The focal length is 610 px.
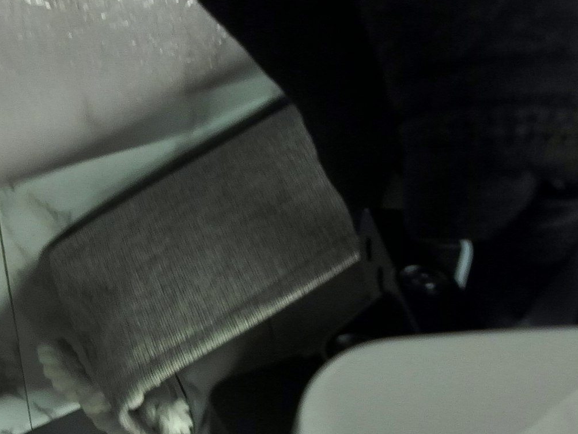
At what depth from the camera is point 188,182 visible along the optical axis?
1.233ft

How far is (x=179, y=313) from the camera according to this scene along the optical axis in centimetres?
33.3

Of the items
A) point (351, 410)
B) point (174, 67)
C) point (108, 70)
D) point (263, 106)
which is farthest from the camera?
point (263, 106)

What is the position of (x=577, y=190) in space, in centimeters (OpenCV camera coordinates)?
(5.8, -0.6, 13.1)

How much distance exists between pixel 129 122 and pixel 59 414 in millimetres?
356

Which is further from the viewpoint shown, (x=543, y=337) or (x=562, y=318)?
(x=562, y=318)

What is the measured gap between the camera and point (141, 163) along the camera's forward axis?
14.70 inches

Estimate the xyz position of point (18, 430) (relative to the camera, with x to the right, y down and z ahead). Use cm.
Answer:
(-24.9, 19.6, 54.1)

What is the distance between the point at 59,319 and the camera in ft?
1.470

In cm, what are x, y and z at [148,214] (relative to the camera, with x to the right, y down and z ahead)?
(-8.7, -0.2, 36.6)

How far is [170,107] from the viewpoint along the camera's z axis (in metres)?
0.352

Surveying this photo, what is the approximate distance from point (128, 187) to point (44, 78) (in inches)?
4.38

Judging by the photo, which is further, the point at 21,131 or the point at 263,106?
the point at 263,106

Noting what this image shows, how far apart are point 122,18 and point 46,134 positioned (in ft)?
0.250

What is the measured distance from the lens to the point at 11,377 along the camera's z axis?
1.533 ft

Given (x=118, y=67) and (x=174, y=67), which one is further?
(x=174, y=67)

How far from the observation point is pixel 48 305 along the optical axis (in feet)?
1.401

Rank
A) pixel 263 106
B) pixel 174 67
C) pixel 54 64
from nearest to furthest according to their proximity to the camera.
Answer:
pixel 54 64 < pixel 174 67 < pixel 263 106

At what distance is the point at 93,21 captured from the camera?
0.278m

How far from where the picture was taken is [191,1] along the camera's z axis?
0.305 m

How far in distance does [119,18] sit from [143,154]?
0.335 ft

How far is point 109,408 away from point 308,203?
0.164 m

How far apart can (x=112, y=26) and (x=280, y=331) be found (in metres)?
0.205
